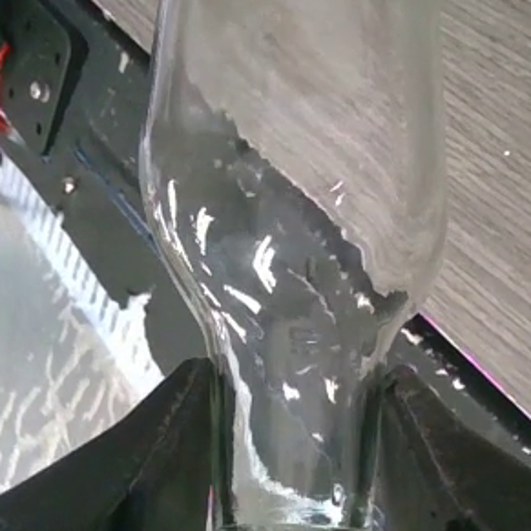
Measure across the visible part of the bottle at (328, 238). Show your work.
Actual size ≈ 5.0 cm
Opposite edges: (156, 238), (442, 238)
Size in the image = 442 - 156 = 286 px
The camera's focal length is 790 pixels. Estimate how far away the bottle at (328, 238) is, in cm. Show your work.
Depth = focal length · actual size / size in the image = 790 · 5.0 / 286 = 13.8 cm
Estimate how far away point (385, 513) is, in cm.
13.3
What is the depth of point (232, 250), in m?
0.130
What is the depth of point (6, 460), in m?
0.482
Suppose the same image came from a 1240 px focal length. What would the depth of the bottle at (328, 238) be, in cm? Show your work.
Depth = focal length · actual size / size in the image = 1240 · 5.0 / 286 = 21.7 cm
